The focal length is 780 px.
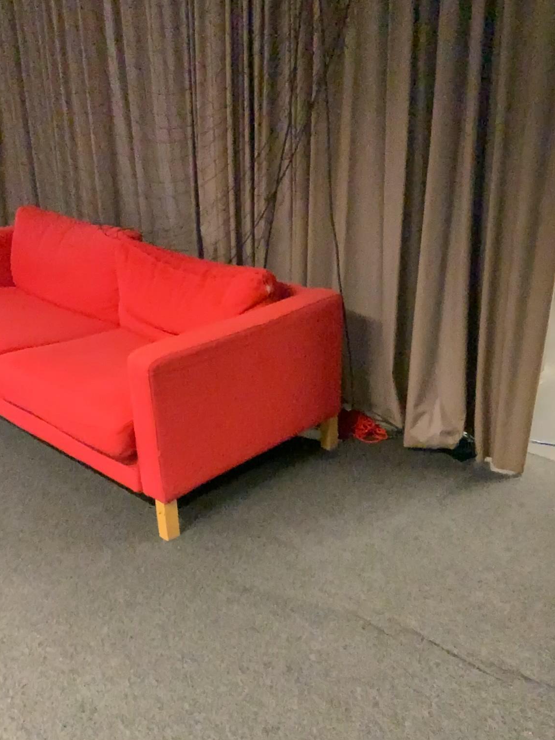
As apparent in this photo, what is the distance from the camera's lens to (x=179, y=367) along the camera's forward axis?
239 centimetres

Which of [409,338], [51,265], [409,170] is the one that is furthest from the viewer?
[51,265]

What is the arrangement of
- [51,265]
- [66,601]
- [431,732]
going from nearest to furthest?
[431,732], [66,601], [51,265]

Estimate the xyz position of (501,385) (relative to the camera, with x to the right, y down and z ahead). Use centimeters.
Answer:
(79, 6, 275)

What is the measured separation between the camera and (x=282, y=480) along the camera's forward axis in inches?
112

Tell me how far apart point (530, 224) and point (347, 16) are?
3.19 feet

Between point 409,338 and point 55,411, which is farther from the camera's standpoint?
point 409,338

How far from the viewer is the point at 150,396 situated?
2356 mm

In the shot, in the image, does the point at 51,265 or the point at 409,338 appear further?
the point at 51,265

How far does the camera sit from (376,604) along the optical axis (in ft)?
7.24

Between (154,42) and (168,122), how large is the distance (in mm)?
344

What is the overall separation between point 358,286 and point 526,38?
1033 millimetres

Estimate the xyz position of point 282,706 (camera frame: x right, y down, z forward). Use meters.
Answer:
(0.01, 0.81, 1.86)

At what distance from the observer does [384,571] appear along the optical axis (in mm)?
2341

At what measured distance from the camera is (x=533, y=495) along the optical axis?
107 inches

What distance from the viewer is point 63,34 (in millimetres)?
3906

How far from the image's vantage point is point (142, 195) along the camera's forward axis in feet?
12.7

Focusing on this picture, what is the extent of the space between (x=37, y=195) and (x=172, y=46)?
146 cm

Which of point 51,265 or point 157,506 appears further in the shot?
point 51,265

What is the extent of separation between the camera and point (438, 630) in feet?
6.88

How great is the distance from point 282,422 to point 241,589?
69 centimetres

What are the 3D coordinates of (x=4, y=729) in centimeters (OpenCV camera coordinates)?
(-64, 84, 182)

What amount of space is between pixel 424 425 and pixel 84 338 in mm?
1395
